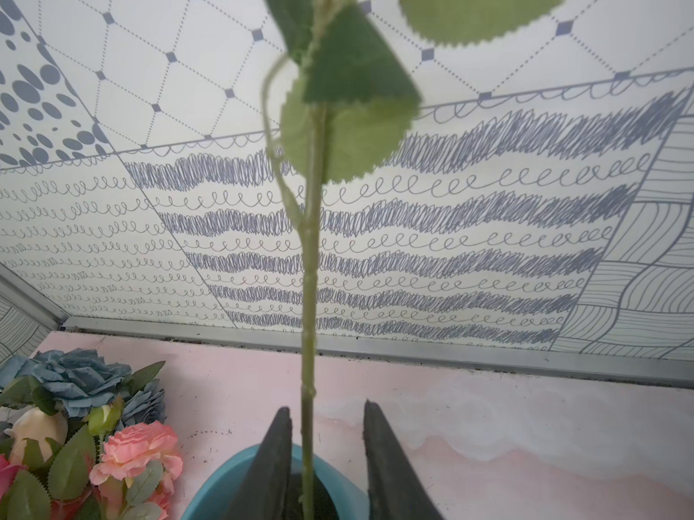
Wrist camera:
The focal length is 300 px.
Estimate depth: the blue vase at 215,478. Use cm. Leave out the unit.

11.3

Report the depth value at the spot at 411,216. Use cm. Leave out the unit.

25.9

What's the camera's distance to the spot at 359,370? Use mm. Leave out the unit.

361

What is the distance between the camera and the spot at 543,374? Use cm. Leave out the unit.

34.0

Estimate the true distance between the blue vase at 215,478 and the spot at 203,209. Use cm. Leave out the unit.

23.7

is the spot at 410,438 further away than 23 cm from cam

Yes

